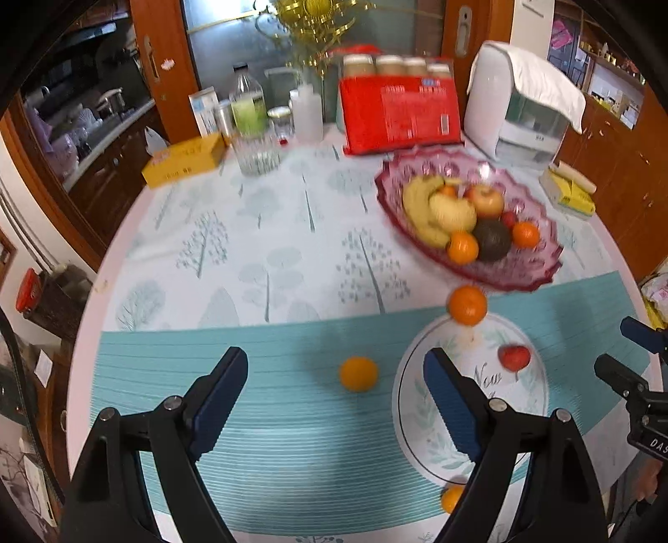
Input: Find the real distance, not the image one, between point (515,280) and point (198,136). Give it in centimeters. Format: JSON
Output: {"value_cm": 73.7}
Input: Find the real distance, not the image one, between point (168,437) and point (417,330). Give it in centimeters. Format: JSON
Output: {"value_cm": 25.4}
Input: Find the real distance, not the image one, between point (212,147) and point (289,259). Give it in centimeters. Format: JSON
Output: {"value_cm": 32.8}
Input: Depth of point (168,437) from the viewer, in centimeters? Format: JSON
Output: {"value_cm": 5.3}
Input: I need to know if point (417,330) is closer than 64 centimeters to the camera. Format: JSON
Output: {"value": true}
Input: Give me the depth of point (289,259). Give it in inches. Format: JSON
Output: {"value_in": 12.6}
